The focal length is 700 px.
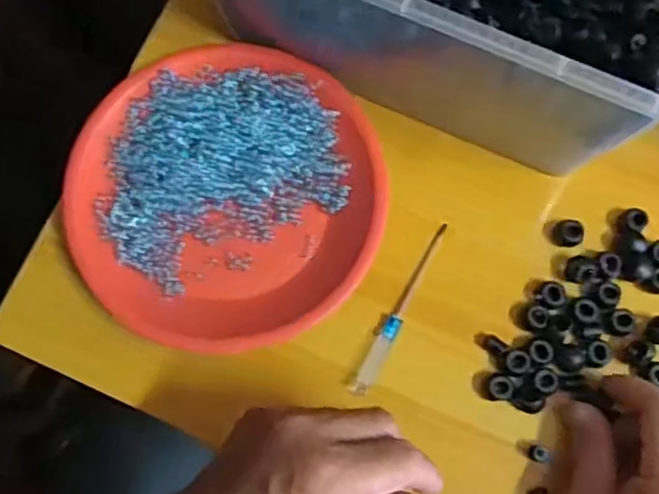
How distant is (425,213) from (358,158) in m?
0.058

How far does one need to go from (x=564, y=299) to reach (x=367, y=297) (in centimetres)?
12.1

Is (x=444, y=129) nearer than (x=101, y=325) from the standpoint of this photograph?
No

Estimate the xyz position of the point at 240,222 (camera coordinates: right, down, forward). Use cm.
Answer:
(-5.8, -1.6, 45.3)

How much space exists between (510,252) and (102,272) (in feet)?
0.852

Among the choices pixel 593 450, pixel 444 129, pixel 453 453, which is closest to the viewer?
pixel 593 450

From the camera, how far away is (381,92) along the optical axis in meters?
0.477

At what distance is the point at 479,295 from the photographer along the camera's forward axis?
1.483 ft

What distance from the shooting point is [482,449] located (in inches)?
17.04

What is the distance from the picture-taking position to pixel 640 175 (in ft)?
1.579

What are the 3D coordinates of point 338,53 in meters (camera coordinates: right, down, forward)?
(0.005, -0.125, 0.466)

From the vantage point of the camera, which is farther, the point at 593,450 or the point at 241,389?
the point at 241,389

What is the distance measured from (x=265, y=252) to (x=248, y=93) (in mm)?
103

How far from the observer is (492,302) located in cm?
45.0

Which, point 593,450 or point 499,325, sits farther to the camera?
point 499,325

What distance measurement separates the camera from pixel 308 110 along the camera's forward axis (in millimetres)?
457

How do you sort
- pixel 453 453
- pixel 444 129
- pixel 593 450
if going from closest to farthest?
pixel 593 450, pixel 453 453, pixel 444 129

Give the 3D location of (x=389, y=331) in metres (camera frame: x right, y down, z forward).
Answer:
(0.037, 0.052, 0.435)

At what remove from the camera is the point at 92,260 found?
43.7 centimetres

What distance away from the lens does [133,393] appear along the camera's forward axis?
429 millimetres

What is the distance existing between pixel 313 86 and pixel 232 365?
0.608ft

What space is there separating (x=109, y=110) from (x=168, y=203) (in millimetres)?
71

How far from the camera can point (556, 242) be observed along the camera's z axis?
45.5 cm
